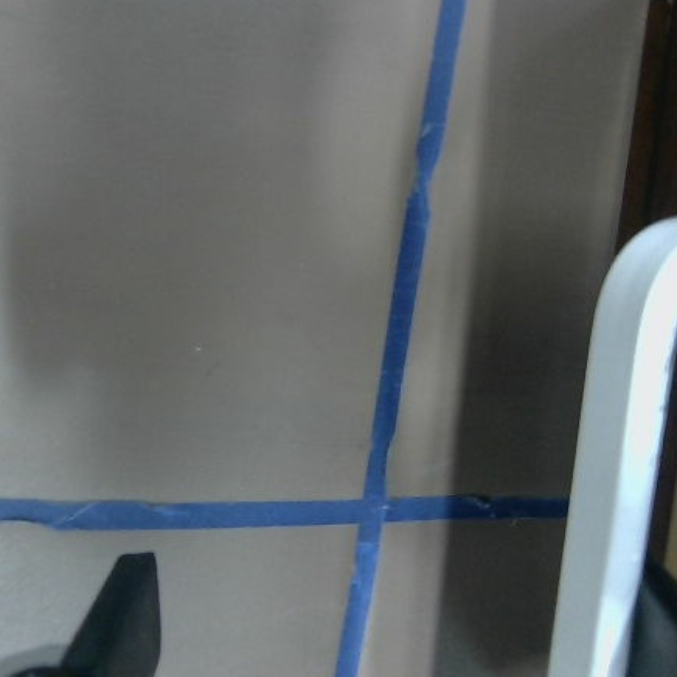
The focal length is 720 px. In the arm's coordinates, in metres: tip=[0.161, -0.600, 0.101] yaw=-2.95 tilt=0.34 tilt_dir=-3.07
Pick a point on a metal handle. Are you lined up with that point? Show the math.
Metal handle: pixel (615, 446)
Spot straight below the gripper: (251, 421)
Offset right in the image ≈ 0.046 m
Offset up in the image ≈ 0.028 m (measured parallel to the ground, though from here the point appears below the landing spot)
Image right, in the arm's axes = (cos(yaw), sin(yaw)) = (cos(-2.95), sin(-2.95)) = (-0.982, -0.190)
Image up, in the arm's axes = (-sin(yaw), cos(yaw)) = (0.190, -0.982)
Move = offset right × image right + offset up × image up = 0.046 × (-0.982, -0.190) + 0.028 × (0.190, -0.982) = (-0.040, -0.036) m
Target = tip + move = (0.161, -0.600) + (-0.040, -0.036) = (0.121, -0.636) m
Length of the move = √((-0.040)² + (-0.036)²) = 0.054 m
Lined up (within 0.02 m)? 0.054 ≥ 0.02, so no
